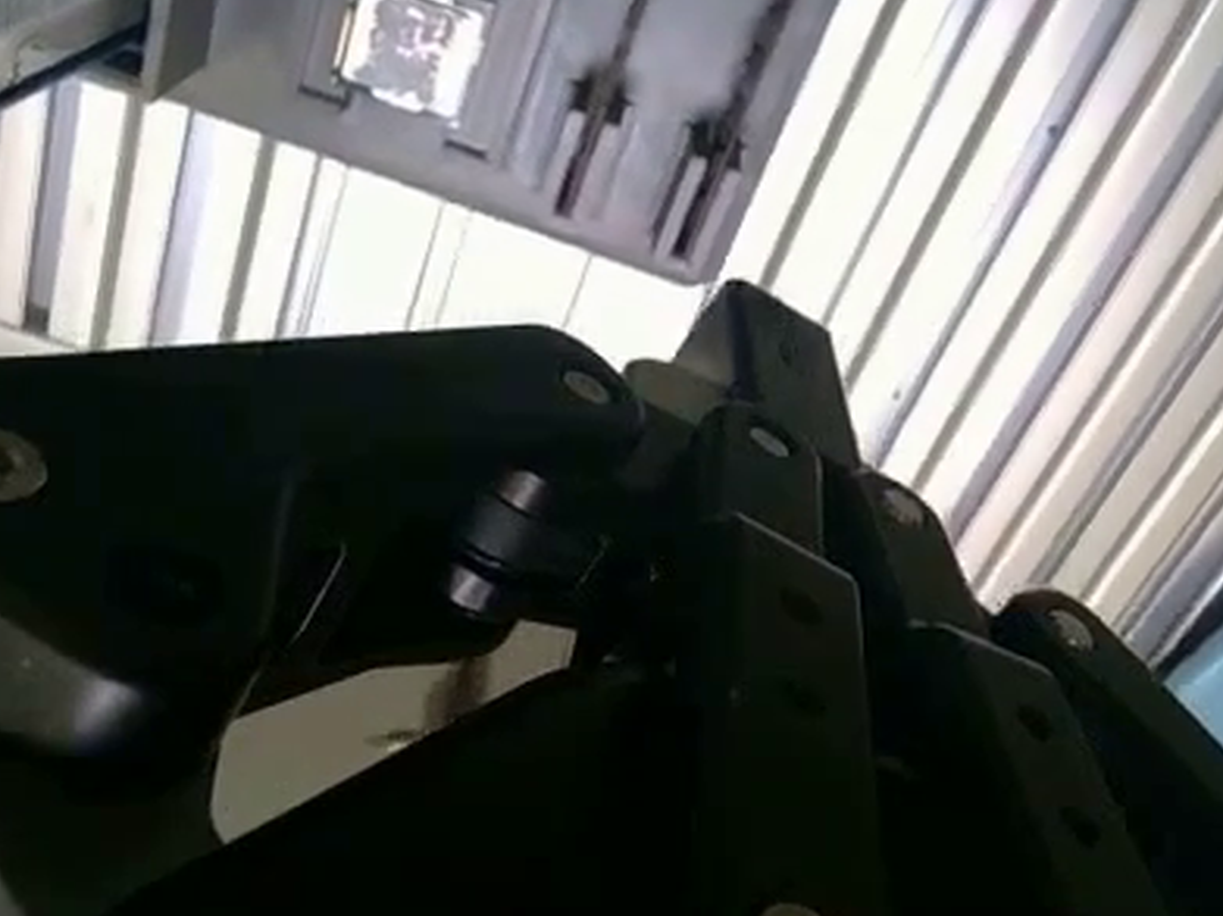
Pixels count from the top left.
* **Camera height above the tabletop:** 35 centimetres
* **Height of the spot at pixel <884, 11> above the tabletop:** 0 centimetres
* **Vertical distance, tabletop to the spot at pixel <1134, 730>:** 28 centimetres
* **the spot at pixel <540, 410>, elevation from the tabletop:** 26 centimetres
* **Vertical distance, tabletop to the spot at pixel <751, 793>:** 30 centimetres
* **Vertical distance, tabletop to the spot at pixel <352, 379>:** 27 centimetres
